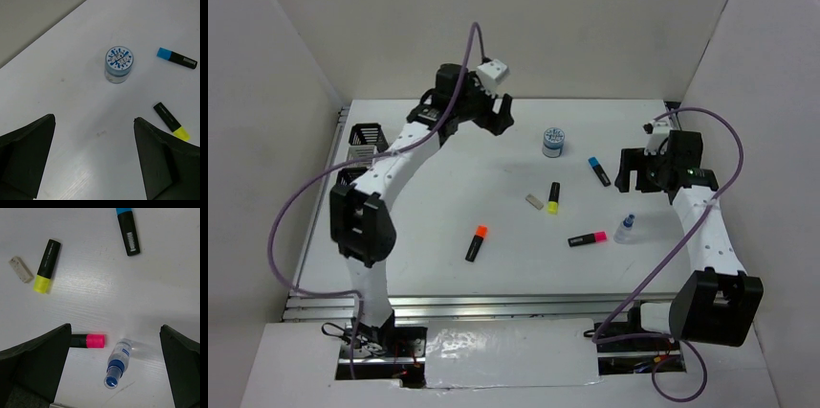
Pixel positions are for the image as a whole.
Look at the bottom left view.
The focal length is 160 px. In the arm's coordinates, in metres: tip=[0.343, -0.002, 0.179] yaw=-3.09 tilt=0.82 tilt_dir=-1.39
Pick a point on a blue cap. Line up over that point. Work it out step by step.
Blue cap: pixel (118, 362)
Where the gripper would land: (131, 312)
Error right in the picture ~ -0.010 m
Error up in the picture ~ -0.061 m
Picture right, in the arm's axes = (cos(yaw), sin(yaw)) = (cos(-3.09), sin(-3.09)) = (-0.999, -0.052)
Picture up, in the arm's axes = (-sin(yaw), cos(yaw)) = (0.052, -0.999)
Move = error right * picture right + error up * picture up = -0.010 * (-0.999, -0.052) + (-0.061) * (0.052, -0.999) = (0.007, 0.061) m
New position = tip + move = (0.343, -0.002) + (0.007, 0.061) = (0.350, 0.059) m
Length of the move = sqrt(0.007**2 + 0.061**2) = 0.061 m
Lined up already (within 0.02 m)? 0.061 >= 0.02, so no
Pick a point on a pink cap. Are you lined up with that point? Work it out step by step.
Pink cap: pixel (93, 341)
Where the gripper would land: (131, 312)
Error right in the picture ~ -0.070 m
Error up in the picture ~ -0.054 m
Picture right, in the arm's axes = (cos(yaw), sin(yaw)) = (cos(-3.09), sin(-3.09)) = (-0.999, -0.052)
Picture up, in the arm's axes = (-sin(yaw), cos(yaw)) = (0.052, -0.999)
Move = error right * picture right + error up * picture up = -0.070 * (-0.999, -0.052) + (-0.054) * (0.052, -0.999) = (0.067, 0.058) m
New position = tip + move = (0.343, -0.002) + (0.067, 0.058) = (0.410, 0.056) m
Length of the move = sqrt(0.067**2 + 0.058**2) = 0.089 m
Lined up (within 0.02 m)? 0.089 >= 0.02, so no
